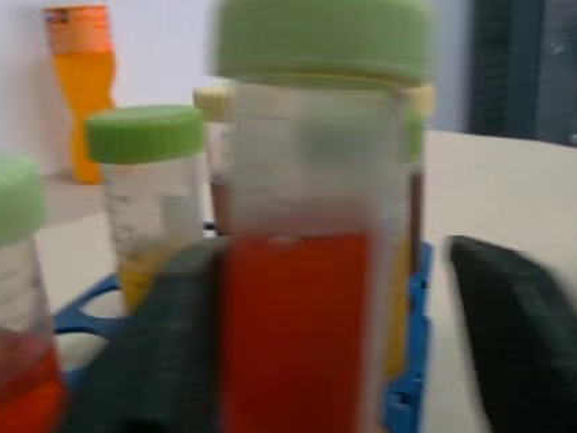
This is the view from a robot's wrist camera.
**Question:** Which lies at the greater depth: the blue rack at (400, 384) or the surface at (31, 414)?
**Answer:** the blue rack at (400, 384)

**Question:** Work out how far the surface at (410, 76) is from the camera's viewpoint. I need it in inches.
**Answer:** approximately 3.1 inches

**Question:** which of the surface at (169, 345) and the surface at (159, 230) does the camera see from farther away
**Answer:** the surface at (159, 230)

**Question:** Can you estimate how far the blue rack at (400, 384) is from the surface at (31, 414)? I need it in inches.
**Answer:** approximately 3.7 inches

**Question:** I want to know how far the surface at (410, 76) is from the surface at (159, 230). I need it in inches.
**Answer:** approximately 4.1 inches

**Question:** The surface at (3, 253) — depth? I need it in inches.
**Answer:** approximately 3.8 inches

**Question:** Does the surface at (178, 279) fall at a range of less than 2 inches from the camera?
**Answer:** no

